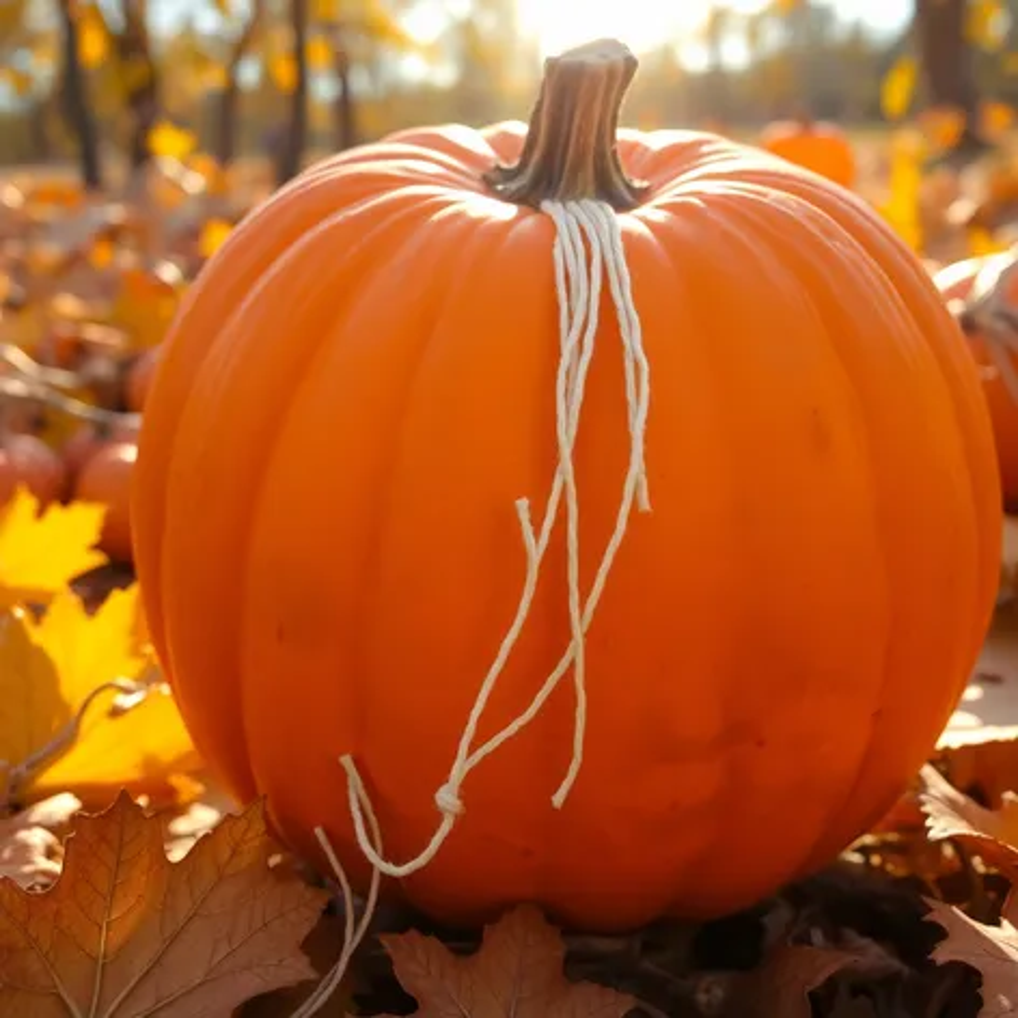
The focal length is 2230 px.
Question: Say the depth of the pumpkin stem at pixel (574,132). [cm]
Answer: 79.3 cm

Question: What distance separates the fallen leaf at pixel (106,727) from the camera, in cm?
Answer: 83.2 cm

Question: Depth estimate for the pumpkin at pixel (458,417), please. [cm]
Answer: 72.6 cm

